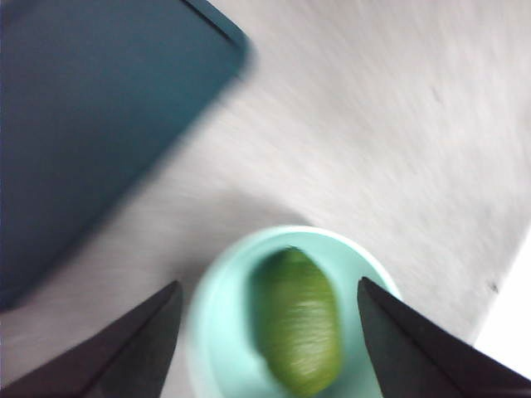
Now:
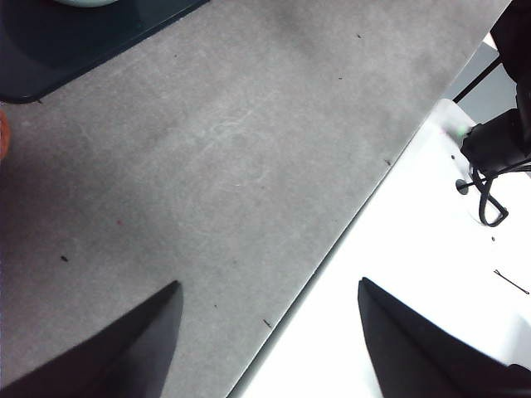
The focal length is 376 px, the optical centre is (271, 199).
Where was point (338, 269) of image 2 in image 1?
out of view
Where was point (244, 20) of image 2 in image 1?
[277, 120]
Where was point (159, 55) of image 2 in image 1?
[170, 200]
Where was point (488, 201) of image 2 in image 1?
out of view
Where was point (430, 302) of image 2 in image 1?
out of view
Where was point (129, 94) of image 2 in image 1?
[134, 266]
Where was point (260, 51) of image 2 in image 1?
[299, 161]
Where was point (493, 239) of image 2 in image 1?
out of view
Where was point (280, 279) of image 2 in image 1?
out of view
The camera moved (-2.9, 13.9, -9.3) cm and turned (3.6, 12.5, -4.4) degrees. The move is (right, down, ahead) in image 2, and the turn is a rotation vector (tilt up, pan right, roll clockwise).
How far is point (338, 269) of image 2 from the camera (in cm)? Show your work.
Match in image 1: out of view, so can't triangulate
Depth ≈ 34.9 cm
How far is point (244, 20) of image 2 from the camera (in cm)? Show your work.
Match in image 1: (277, 120)
Lens distortion: small
Corrected for the turn = (277, 120) rotated by (-3.6, -12.5, 4.4) degrees = (200, 141)
Disparity in y = 141 - 20 = 121 px
Pixels from centre = 141 - 199 = -58 px
Depth = (focal length * move down - pixels from centre * move ahead) / disparity = (376 * 13.9 - (-58) * (-9.3)) / 121 = (5226.4 - 539.4) / 121 = 4687 / 121 = 38.7 cm
